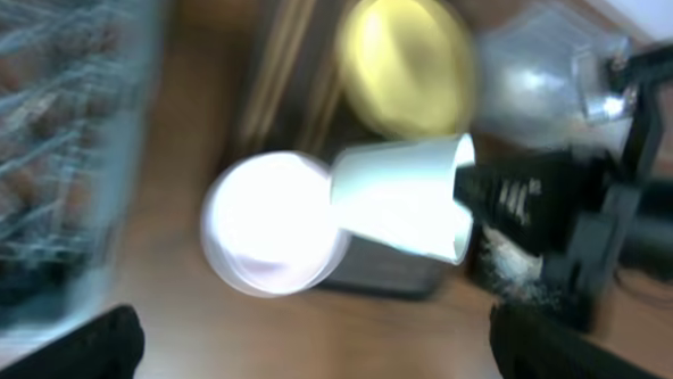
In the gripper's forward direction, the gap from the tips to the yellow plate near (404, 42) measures 41 cm.
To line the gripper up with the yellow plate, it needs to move 11 cm to the right.
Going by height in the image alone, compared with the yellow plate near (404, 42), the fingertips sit lower.
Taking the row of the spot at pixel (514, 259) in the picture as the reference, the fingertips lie below it.
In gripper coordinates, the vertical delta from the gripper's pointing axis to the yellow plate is 4 cm up.
